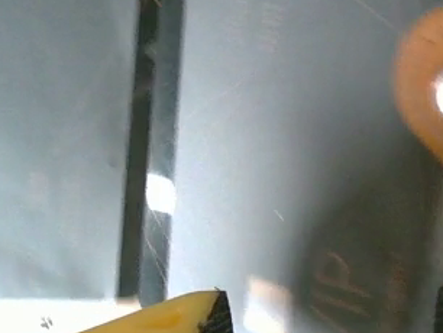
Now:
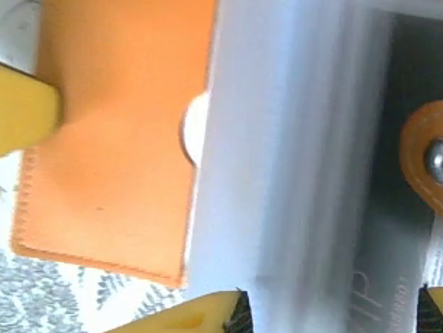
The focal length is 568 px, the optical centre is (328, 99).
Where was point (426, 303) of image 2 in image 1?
on the gripper
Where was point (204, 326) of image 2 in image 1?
on the gripper
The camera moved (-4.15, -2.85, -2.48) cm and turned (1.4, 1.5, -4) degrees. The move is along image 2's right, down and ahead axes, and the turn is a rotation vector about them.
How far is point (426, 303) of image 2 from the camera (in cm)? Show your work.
In image 1: it moves with the camera, so can't triangulate
Estimated depth ≈ 8.6 cm
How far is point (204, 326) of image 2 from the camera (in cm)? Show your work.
In image 1: it moves with the camera, so can't triangulate
Estimated depth ≈ 7.6 cm
